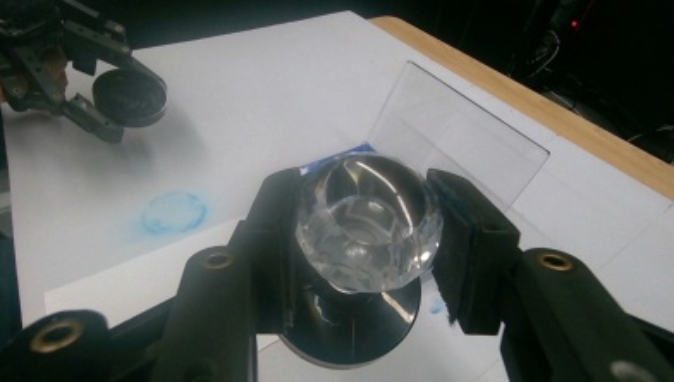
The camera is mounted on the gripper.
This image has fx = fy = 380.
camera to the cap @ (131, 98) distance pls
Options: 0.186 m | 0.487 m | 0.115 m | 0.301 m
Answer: 0.301 m
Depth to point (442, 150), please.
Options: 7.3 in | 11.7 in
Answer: 11.7 in
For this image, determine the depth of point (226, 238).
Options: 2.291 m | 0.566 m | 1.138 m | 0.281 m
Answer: 0.281 m
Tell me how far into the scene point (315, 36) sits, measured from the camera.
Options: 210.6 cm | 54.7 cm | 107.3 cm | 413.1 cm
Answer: 54.7 cm
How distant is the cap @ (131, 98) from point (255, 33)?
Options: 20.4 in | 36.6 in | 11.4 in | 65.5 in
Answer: 11.4 in
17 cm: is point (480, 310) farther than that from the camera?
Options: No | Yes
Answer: No
